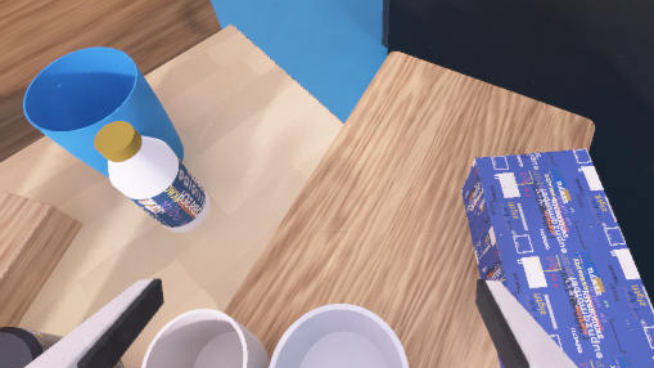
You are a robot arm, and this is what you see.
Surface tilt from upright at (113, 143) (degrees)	90
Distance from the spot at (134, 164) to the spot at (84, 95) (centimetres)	15
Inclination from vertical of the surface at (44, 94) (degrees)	1
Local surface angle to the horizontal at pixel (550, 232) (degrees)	0
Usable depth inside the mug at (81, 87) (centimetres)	12
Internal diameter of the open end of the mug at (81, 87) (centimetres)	9
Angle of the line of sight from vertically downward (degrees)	27
